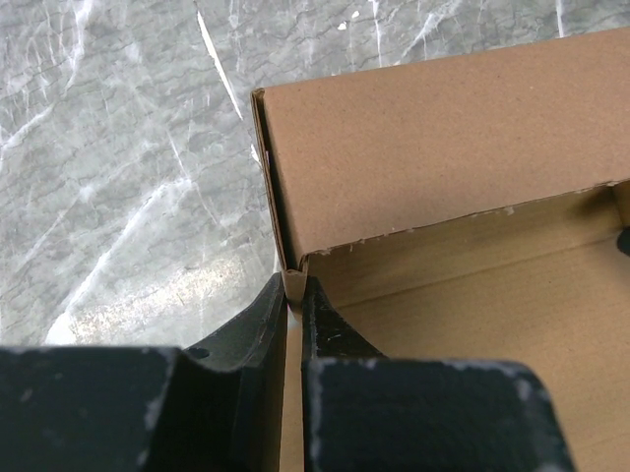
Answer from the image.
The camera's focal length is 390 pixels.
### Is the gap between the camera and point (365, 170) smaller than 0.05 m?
no

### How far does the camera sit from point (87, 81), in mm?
190 mm

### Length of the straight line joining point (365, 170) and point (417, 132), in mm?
19 mm

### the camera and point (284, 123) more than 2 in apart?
yes

